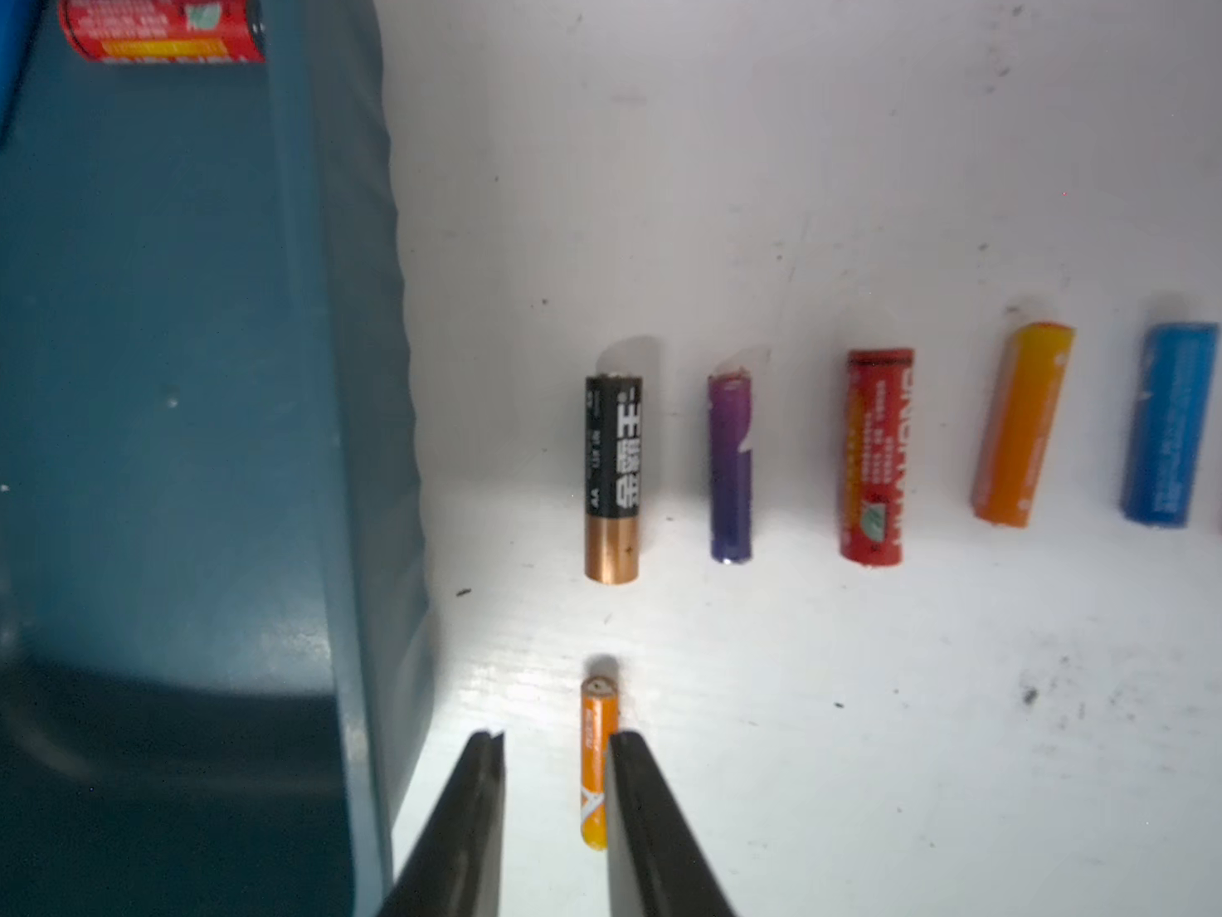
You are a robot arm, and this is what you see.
### Tell me the actual length of the red battery at (880, 370). A rough figure will do. Spell it out.
Five centimetres.

### Work out how far the orange battery at (1034, 363) is from the camera's viewpoint. A rough figure will do. Spell it out.
Twelve centimetres.

### Distance from the red battery at (880, 370) to the orange battery at (1034, 363)? A rough figure will do. Spell it out.
Three centimetres.

